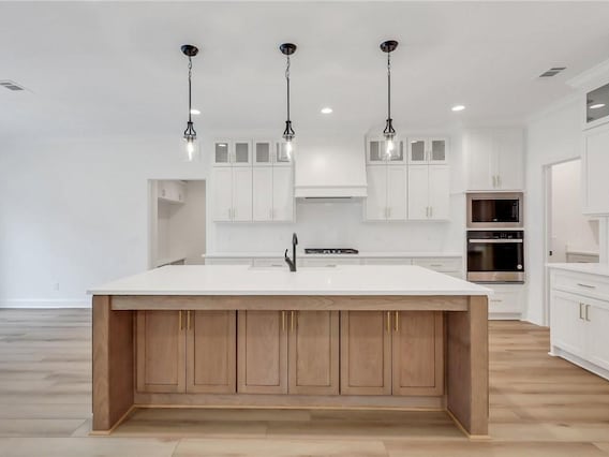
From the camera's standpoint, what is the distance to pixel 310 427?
90.6 inches

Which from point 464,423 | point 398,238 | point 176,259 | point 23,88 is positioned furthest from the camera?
point 176,259

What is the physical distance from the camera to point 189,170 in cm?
550

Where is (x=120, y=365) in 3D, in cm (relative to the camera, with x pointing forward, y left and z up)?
(232, 117, -87)

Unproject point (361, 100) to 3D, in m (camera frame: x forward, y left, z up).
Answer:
(4.05, -0.61, 1.38)

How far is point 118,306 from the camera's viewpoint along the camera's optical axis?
221 cm

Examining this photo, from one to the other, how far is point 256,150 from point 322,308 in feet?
11.7

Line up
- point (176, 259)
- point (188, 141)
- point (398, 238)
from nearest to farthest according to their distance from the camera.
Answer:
point (188, 141), point (398, 238), point (176, 259)

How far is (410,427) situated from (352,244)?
11.4 feet

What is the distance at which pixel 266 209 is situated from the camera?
17.4 ft

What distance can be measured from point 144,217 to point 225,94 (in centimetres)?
265

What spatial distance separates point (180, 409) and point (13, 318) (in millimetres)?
3973

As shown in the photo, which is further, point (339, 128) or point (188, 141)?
point (339, 128)

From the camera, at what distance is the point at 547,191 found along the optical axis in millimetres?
4756

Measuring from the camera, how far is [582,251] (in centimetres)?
523

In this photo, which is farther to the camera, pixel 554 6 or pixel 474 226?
pixel 474 226

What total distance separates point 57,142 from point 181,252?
2973 millimetres

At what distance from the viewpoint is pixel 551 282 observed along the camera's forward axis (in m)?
3.74

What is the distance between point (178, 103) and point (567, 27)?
11.7 feet

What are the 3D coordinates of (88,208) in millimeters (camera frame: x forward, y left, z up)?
(5580, 3308, 305)

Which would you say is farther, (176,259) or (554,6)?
(176,259)

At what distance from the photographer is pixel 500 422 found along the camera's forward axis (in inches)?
94.6

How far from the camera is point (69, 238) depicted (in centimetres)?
559
